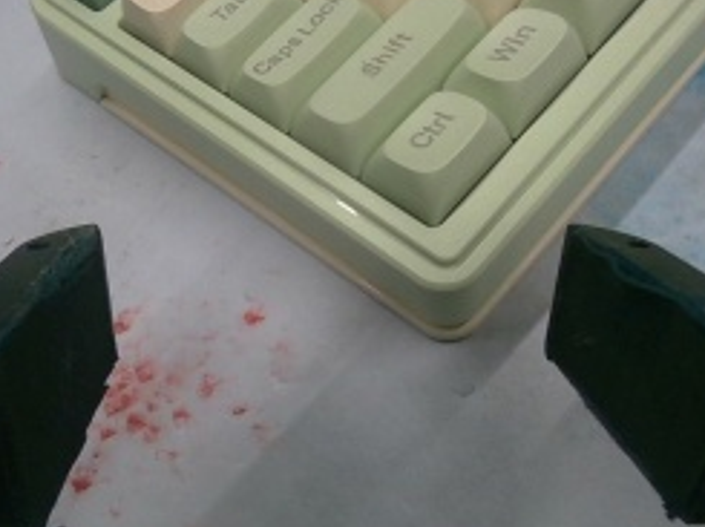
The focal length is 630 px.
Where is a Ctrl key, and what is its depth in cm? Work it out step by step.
Location: (441, 151)
Endpoints: (394, 203), (481, 104)
Apparent span = √((481 - 394)² + (203 - 104)²) = 132 px
Actual span ≈ 2.3 cm
Distance from the camera = focal length × actual span / apparent span = 630 × 2.3 / 132 = 11.0 cm
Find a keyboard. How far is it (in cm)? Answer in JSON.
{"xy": [412, 99], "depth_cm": 11.8}
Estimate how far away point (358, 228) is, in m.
0.115
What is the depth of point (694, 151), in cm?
12.7
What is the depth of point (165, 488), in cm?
12.6
